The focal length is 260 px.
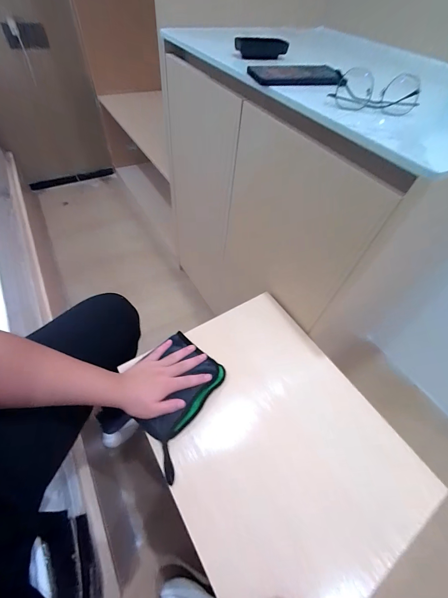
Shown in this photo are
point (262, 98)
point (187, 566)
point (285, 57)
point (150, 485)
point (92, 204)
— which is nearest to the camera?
point (262, 98)

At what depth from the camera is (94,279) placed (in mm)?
1393

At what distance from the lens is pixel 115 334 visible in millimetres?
635

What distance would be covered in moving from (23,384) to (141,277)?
1064mm

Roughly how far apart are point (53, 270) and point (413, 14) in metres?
1.745

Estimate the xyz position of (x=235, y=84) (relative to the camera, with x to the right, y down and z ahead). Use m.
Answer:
(0.022, -0.404, 0.490)

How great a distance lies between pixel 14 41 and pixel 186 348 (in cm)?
153.6

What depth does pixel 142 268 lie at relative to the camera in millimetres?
1402

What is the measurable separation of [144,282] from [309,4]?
3.813 feet

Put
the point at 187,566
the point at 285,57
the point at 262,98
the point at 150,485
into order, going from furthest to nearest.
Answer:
1. the point at 150,485
2. the point at 187,566
3. the point at 285,57
4. the point at 262,98

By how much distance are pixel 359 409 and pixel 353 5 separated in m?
1.022

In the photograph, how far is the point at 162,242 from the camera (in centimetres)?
143.1

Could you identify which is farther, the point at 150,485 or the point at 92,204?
the point at 92,204

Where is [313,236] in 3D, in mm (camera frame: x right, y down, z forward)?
(372, -262, 1096)

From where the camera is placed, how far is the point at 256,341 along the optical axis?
626 mm

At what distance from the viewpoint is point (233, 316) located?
2.104ft

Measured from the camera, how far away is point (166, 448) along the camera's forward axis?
46.0 cm

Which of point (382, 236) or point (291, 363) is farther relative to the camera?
point (382, 236)

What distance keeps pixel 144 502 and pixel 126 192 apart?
5.139 ft

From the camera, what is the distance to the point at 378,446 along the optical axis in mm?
484

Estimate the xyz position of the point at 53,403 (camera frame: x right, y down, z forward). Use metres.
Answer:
(-0.261, 0.160, 0.399)

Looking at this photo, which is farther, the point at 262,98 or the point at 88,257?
the point at 88,257

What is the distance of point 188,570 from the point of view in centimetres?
71.1
